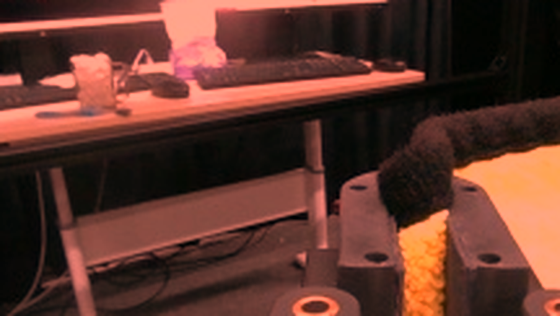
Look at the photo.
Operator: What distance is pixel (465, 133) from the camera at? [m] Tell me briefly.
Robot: Depth: 0.11 meters.
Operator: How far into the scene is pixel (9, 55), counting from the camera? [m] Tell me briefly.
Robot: Approximately 1.78 meters.
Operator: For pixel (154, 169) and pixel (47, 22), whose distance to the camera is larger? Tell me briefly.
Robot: Pixel (154, 169).
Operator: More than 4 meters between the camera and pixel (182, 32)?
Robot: no
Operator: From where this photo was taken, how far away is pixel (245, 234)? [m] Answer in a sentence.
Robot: That's 2.26 meters.
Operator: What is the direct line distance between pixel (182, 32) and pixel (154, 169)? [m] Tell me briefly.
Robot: Just about 0.63 meters.
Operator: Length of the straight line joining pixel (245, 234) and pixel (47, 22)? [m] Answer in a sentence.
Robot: I'd say 1.12 meters.
